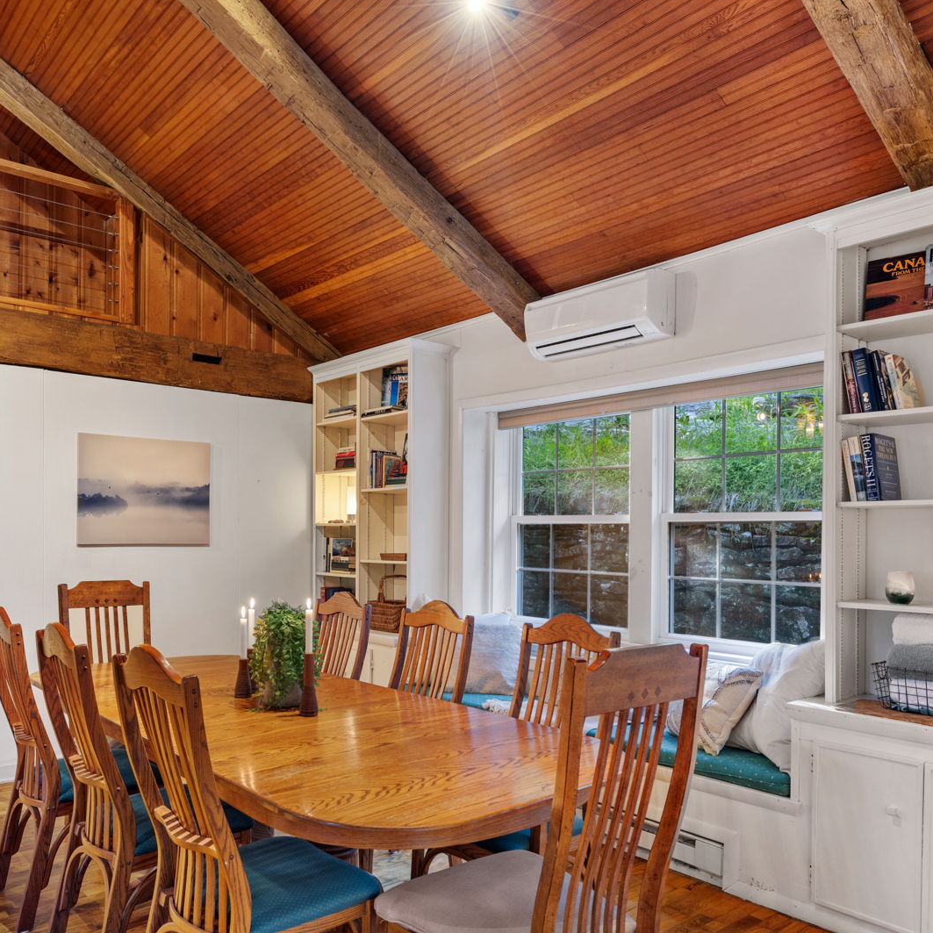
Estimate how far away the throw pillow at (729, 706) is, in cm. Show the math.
Edges: (750, 668), (698, 748)
Physical size ~ 35.3 cm
Size in pixels = sqrt((750 - 698)**2 + (748 - 668)**2) = 95 px
Focal length ~ 870 px
Depth = focal length * physical size / size in pixels = 870 * 35.3 / 95 = 323.3 cm
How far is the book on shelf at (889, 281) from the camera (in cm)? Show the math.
Edges: (893, 256), (893, 315)
Physical size ~ 19.6 cm
Size in pixels = 315 - 256 = 59 px
Depth = focal length * physical size / size in pixels = 870 * 19.6 / 59 = 289.0 cm
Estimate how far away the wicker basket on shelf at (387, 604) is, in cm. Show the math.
Edges: (388, 575), (386, 632)
Physical size ~ 29.4 cm
Size in pixels = sqrt((388 - 386)**2 + (632 - 575)**2) = 57 px
Depth = focal length * physical size / size in pixels = 870 * 29.4 / 57 = 448.7 cm
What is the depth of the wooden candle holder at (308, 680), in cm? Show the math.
Edges: (309, 652), (308, 716)
Physical size ~ 19.9 cm
Size in pixels = sqrt((309 - 308)**2 + (716 - 652)**2) = 64 px
Depth = focal length * physical size / size in pixels = 870 * 19.9 / 64 = 270.5 cm
